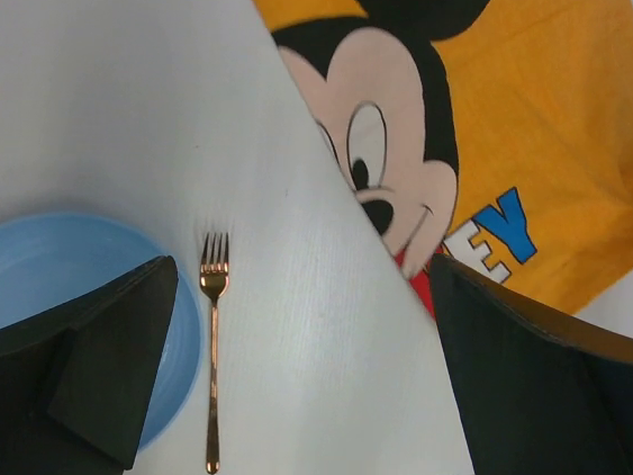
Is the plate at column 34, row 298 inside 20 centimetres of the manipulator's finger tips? No
